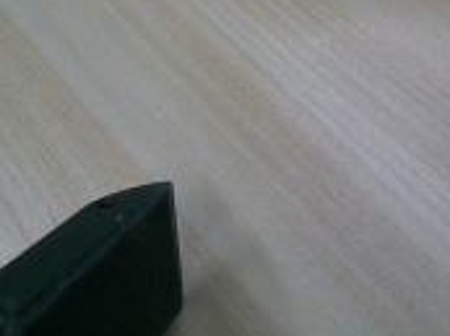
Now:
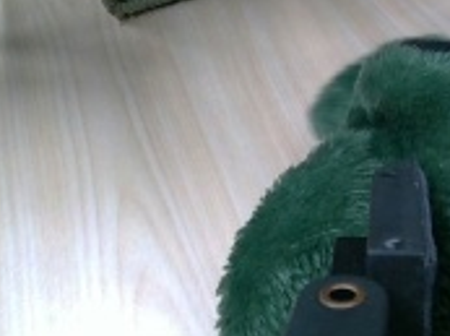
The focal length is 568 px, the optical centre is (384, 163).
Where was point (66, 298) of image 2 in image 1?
out of view
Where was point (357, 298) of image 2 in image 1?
on the gripper
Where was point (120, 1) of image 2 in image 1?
out of view
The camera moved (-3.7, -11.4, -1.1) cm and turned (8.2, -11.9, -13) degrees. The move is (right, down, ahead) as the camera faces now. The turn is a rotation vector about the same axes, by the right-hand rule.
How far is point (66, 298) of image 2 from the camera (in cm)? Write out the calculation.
In image 1: out of view, so can't triangulate
Depth by eye ≈ 19.5 cm
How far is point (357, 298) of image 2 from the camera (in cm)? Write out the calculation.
In image 1: it moves with the camera, so can't triangulate
Depth by eye ≈ 7.0 cm
